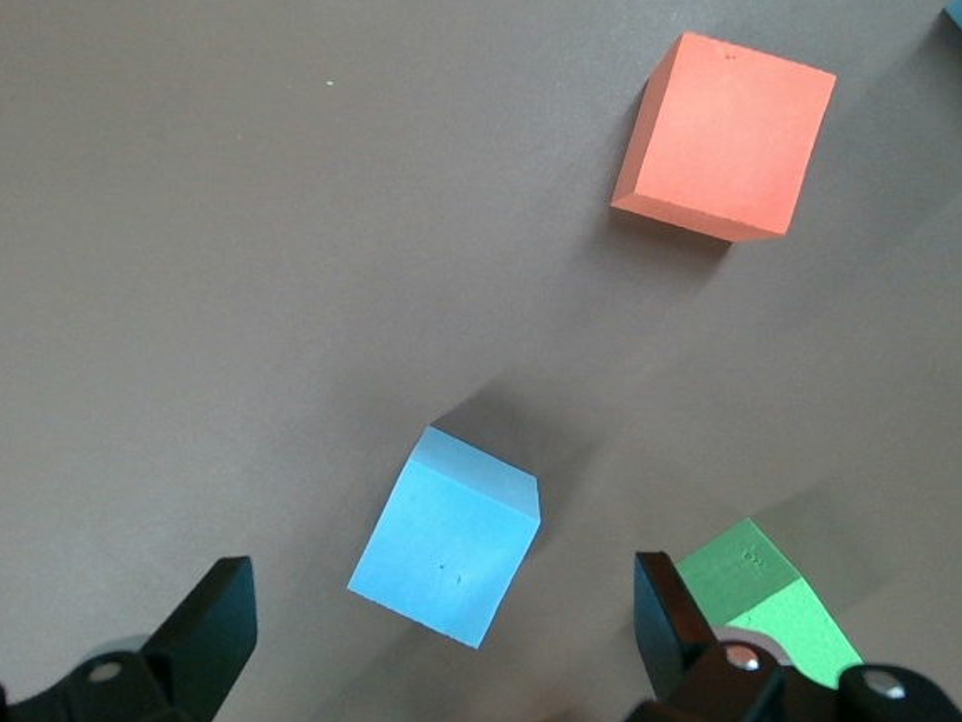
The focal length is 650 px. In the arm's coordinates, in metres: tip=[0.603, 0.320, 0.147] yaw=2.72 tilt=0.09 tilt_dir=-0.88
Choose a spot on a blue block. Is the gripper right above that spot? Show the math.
Blue block: at (459, 521)
Where the gripper would land: (486, 430)
Error right in the image ≈ -0.007 m
Error up in the image ≈ -0.023 m
Image right, in the arm's axes = (cos(yaw), sin(yaw)) = (cos(2.72), sin(2.72)) = (-0.912, 0.409)
Image up, in the arm's axes = (-sin(yaw), cos(yaw)) = (-0.409, -0.912)
Move = error right * image right + error up * image up = -0.007 * (-0.912, 0.409) + (-0.023) * (-0.409, -0.912) = (0.016, 0.018) m
Target = tip + move = (0.603, 0.320) + (0.016, 0.018) = (0.619, 0.338) m
Length of the move = sqrt(0.016^2 + 0.018^2) = 0.024 m
Lined up (within 0.02 m)? 0.024 >= 0.02, so no
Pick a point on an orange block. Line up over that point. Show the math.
Orange block: at (729, 119)
Where the gripper would land: (486, 430)
Error right in the image ≈ 0.096 m
Error up in the image ≈ 0.131 m
Image right, in the arm's axes = (cos(yaw), sin(yaw)) = (cos(2.72), sin(2.72)) = (-0.912, 0.409)
Image up, in the arm's axes = (-sin(yaw), cos(yaw)) = (-0.409, -0.912)
Move = error right * image right + error up * image up = 0.096 * (-0.912, 0.409) + 0.131 * (-0.409, -0.912) = (-0.141, -0.080) m
Target = tip + move = (0.603, 0.320) + (-0.141, -0.080) = (0.462, 0.240) m
Length of the move = sqrt((-0.141)^2 + (-0.080)^2) = 0.162 m
Lined up to begin with (within 0.02 m)? 0.162 >= 0.02, so no
